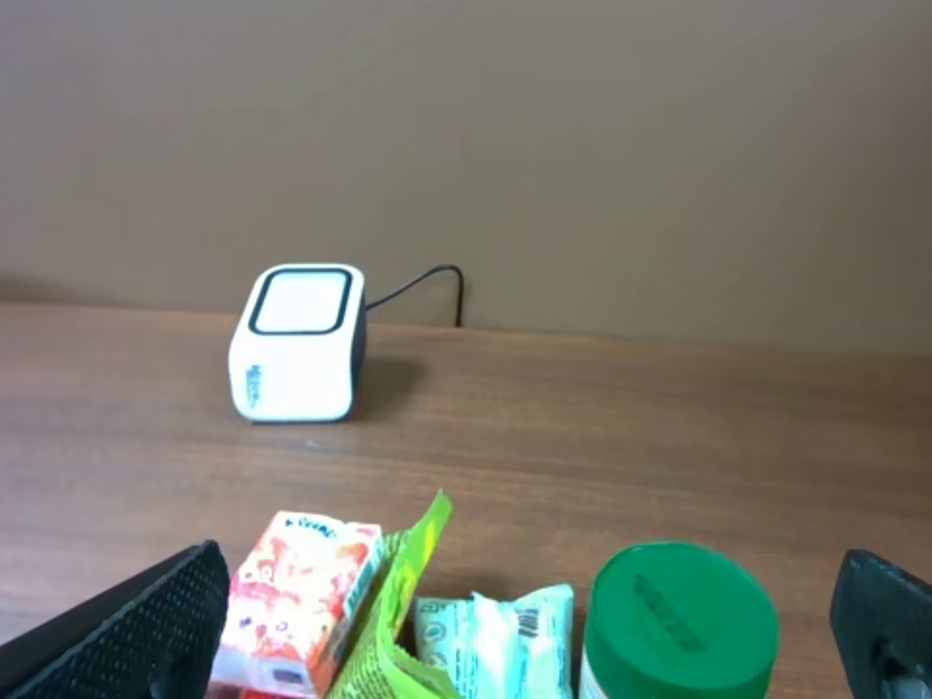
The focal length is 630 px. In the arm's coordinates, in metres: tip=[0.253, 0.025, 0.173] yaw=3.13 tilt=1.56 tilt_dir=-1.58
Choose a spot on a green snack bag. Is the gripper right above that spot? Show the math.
Green snack bag: pixel (383, 666)
Spot straight below the gripper: below the image
Offset right in the image ≈ -0.048 m
Offset up in the image ≈ 0.080 m
Image right, in the arm's axes = (cos(yaw), sin(yaw)) = (cos(3.13), sin(3.13)) = (-1.000, 0.012)
Image up, in the arm's axes = (-sin(yaw), cos(yaw)) = (-0.012, -1.000)
Move = offset right * image right + offset up * image up = -0.048 * (-1.000, 0.012) + 0.080 * (-0.012, -1.000) = (0.047, -0.081) m
New position = tip + move = (0.253, 0.025) + (0.047, -0.081) = (0.300, -0.056) m
Length of the move = sqrt(0.047^2 + (-0.081)^2) = 0.094 m
Lined up (within 0.02 m)? 0.094 >= 0.02, so no
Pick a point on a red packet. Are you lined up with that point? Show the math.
Red packet: pixel (305, 573)
Spot straight below the gripper: below the image
Offset right in the image ≈ -0.087 m
Offset up in the image ≈ 0.119 m
Image right, in the arm's axes = (cos(yaw), sin(yaw)) = (cos(3.13), sin(3.13)) = (-1.000, 0.012)
Image up, in the arm's axes = (-sin(yaw), cos(yaw)) = (-0.012, -1.000)
Move = offset right * image right + offset up * image up = -0.087 * (-1.000, 0.012) + 0.119 * (-0.012, -1.000) = (0.086, -0.120) m
New position = tip + move = (0.253, 0.025) + (0.086, -0.120) = (0.339, -0.095) m
Length of the move = sqrt(0.086^2 + (-0.120)^2) = 0.148 m
Lined up (within 0.02 m)? 0.148 >= 0.02, so no
